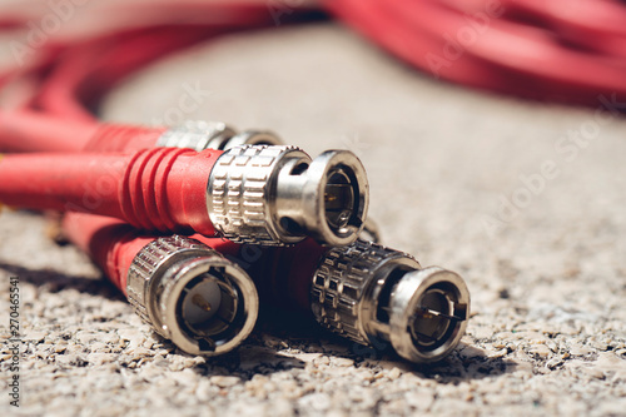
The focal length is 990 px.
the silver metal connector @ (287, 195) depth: 14.7 centimetres
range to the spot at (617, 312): 18.4 centimetres
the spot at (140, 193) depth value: 16.6 centimetres
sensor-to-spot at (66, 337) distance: 16.9 centimetres
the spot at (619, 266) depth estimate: 20.8 centimetres
